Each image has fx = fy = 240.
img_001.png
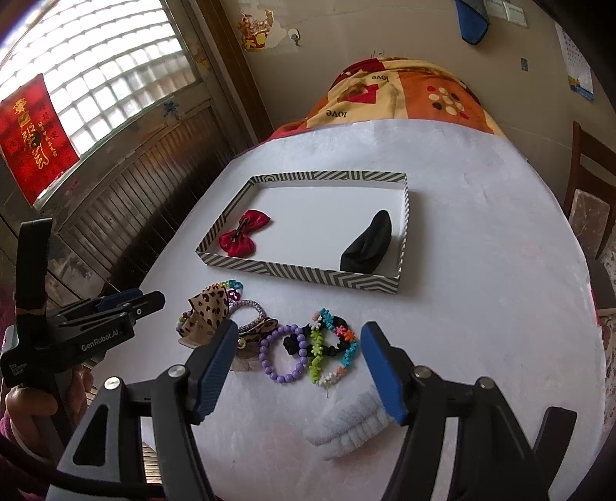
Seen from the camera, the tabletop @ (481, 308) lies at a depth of 22.4 cm.
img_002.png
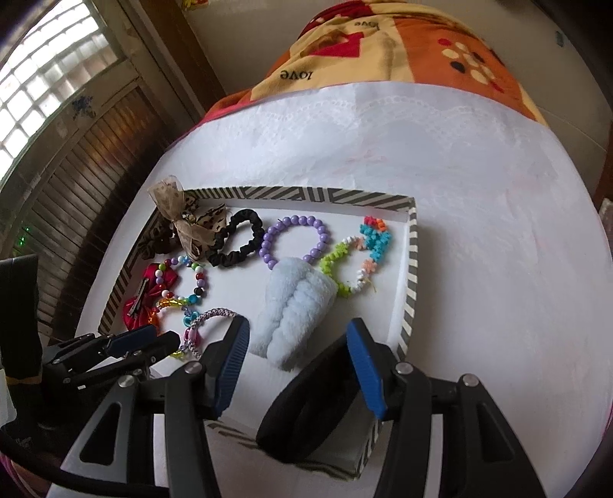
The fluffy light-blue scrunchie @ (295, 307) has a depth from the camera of 16.1 cm.
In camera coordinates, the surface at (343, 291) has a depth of 19.2 cm.
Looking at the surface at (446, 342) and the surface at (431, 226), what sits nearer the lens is the surface at (446, 342).
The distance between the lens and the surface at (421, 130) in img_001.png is 40.8 cm.
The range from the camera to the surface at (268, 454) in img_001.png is 19.4 cm.
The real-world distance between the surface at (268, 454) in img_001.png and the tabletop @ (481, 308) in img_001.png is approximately 30.4 cm.
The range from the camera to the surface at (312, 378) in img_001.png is 23.9 cm.
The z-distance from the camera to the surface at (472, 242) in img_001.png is 28.2 cm.
